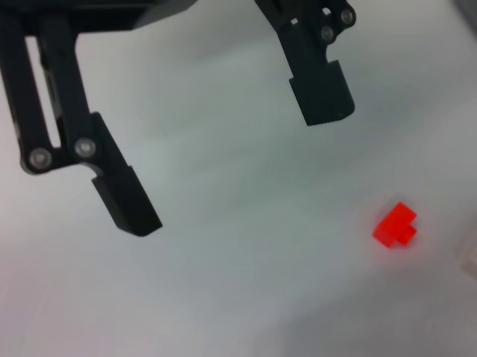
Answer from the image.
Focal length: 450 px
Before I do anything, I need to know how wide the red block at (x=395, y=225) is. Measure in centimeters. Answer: Approx. 2.0 cm
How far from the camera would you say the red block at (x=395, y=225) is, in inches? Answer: Approx. 7.8 in
